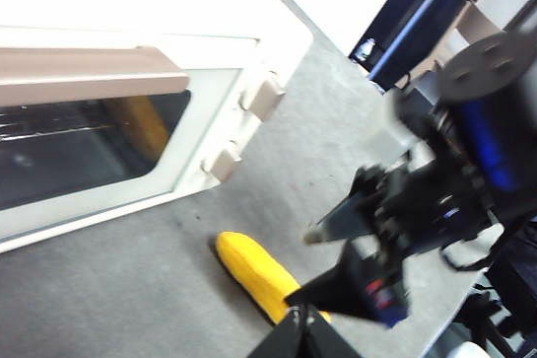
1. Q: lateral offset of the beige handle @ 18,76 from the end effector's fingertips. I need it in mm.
106 mm left
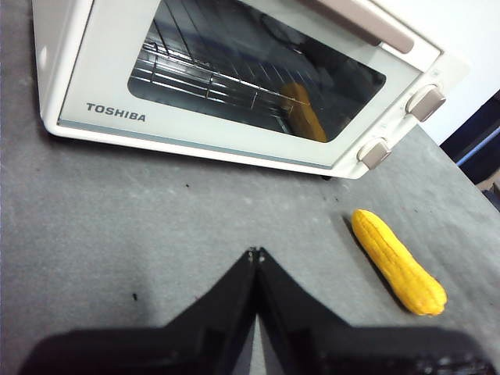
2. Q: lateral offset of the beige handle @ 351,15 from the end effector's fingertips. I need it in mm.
61 mm right
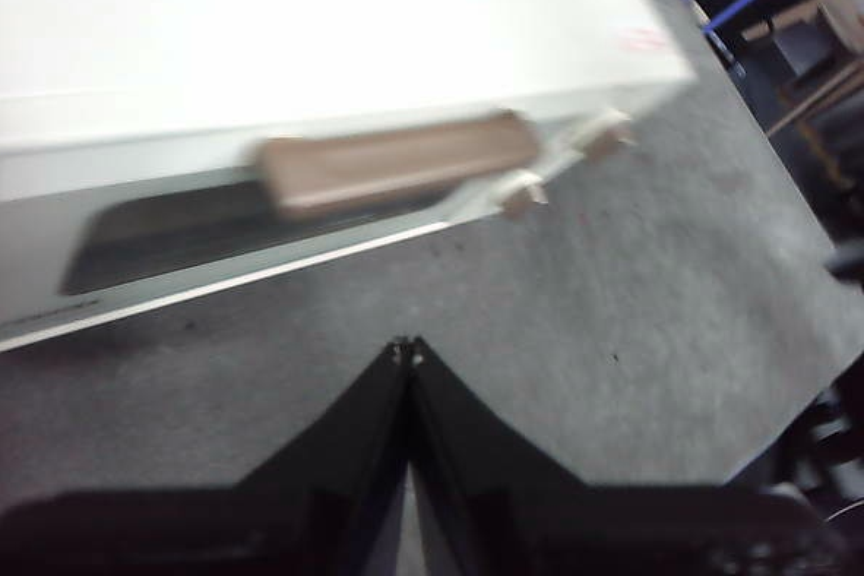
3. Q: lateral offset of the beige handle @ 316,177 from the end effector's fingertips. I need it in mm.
30 mm left
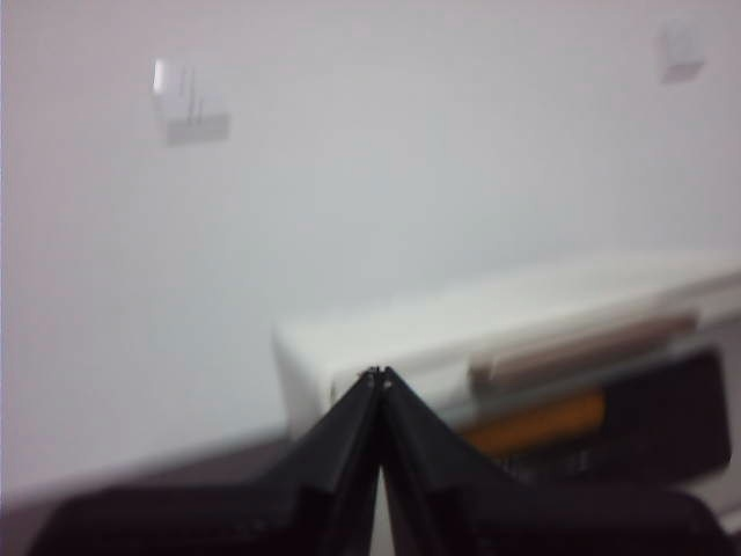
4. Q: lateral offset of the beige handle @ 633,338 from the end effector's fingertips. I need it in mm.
136 mm right
